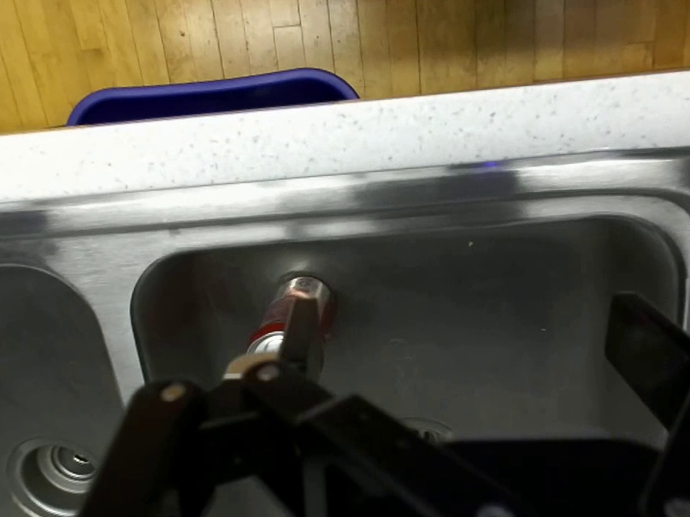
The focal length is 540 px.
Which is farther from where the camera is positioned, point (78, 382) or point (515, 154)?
point (78, 382)

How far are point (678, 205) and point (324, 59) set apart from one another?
0.91 metres

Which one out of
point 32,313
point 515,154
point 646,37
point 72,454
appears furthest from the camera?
point 646,37

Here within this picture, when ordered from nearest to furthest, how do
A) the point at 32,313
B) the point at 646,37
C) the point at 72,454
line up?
the point at 32,313 < the point at 72,454 < the point at 646,37

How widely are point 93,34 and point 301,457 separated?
1261 millimetres

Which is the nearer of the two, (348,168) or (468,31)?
(348,168)

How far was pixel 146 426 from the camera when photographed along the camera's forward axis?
98 millimetres

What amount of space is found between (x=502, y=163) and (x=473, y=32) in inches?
34.26

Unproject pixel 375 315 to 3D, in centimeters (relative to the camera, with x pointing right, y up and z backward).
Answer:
(2.8, -5.1, -48.6)

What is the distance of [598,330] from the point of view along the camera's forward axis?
1.502ft

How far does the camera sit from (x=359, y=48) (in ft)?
3.58

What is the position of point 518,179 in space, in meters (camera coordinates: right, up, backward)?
(0.100, 0.045, -0.306)

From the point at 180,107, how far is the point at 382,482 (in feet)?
2.21

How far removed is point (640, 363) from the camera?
14.1 cm

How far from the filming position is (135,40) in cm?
113.0

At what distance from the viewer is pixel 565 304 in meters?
0.46

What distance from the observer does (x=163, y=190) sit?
32.8 centimetres

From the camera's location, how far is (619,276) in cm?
40.9

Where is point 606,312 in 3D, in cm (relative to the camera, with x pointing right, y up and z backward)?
(22.0, -4.5, -44.5)

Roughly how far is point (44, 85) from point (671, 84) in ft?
4.11

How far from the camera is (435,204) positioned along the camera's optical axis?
31.5 cm

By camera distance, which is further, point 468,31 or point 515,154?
point 468,31

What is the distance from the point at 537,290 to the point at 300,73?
1.258 ft
